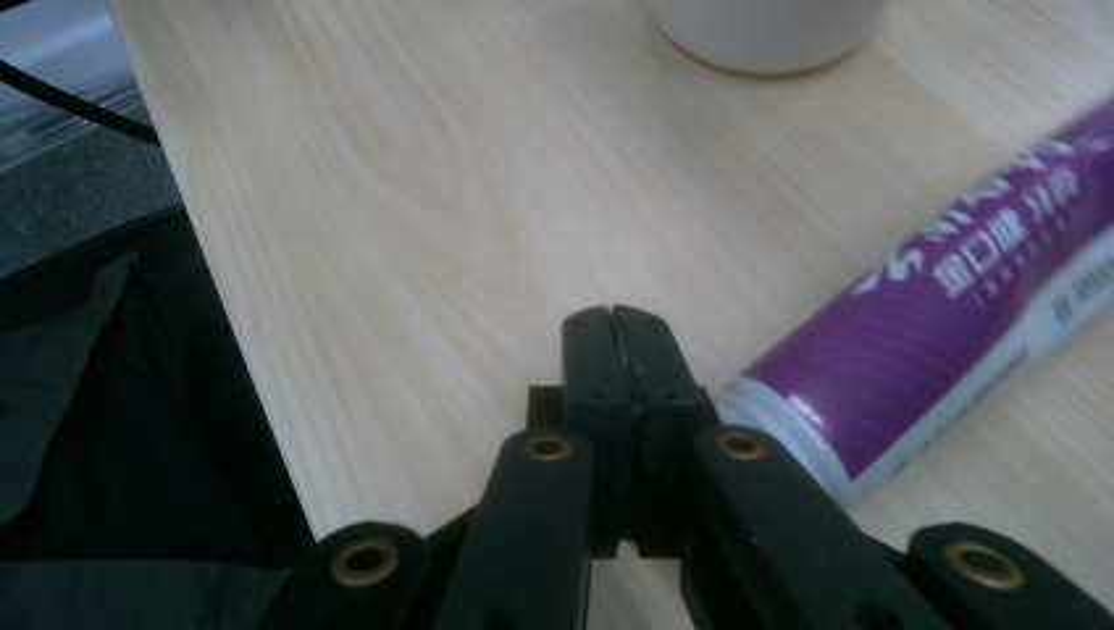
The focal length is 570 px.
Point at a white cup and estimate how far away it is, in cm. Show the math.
Position in the image: (752, 35)
Edge pixels: (671, 38), (868, 38)
Size in pixels = 868 − 671 = 197 px
Physical size ≈ 5.3 cm
Distance = focal length × physical size ÷ size in pixels = 570 × 5.3 ÷ 197 = 15.3 cm
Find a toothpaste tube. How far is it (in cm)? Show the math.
Position in the image: (991, 284)
Edge pixels: (907, 245), (1007, 374)
Size in pixels = √((1007 − 907)² + (374 − 245)²) = 163 px
Physical size ≈ 3.1 cm
Distance = focal length × physical size ÷ size in pixels = 570 × 3.1 ÷ 163 = 10.8 cm
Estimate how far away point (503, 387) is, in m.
0.130
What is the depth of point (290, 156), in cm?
16.4
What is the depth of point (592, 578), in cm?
11.1
